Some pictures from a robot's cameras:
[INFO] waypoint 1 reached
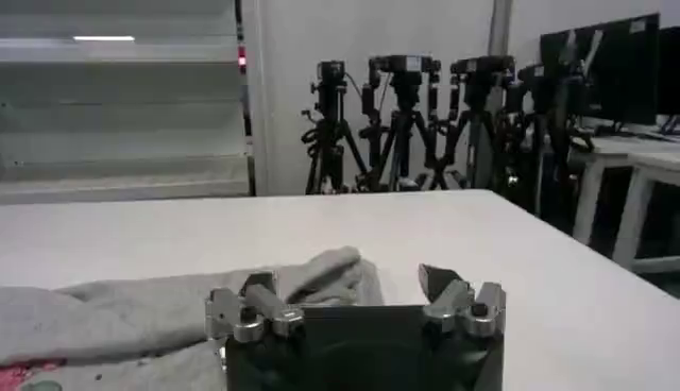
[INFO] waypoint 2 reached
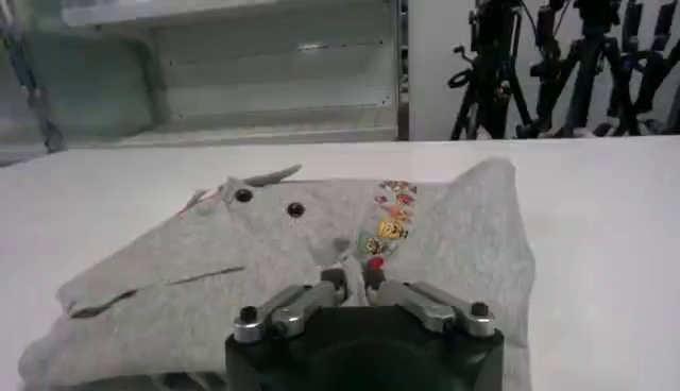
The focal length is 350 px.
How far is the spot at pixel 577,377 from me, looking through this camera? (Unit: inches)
6.3
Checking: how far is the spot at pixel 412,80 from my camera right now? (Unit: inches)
53.5
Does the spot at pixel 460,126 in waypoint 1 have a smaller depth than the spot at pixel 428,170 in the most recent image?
no
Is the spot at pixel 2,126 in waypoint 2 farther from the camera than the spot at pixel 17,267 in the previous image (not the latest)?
yes
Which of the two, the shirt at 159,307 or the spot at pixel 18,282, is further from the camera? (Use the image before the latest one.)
spot at pixel 18,282
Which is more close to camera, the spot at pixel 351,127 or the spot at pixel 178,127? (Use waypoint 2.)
spot at pixel 351,127
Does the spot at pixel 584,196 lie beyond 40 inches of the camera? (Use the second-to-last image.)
yes
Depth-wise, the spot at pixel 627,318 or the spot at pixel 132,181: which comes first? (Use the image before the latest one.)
spot at pixel 627,318
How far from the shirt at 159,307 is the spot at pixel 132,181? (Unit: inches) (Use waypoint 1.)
35.4
